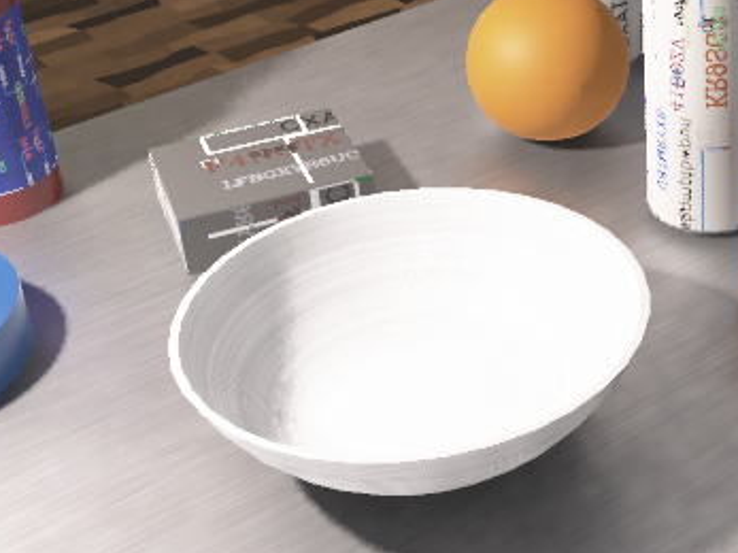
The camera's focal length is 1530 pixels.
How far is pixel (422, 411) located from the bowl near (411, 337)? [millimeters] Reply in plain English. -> Somewhere around 46 millimeters.
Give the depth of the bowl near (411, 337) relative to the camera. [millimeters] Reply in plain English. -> 592 millimeters from the camera.
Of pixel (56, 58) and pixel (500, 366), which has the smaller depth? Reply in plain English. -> It looks like pixel (500, 366) is nearer.
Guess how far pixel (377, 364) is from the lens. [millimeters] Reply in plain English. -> Approximately 581 millimeters.
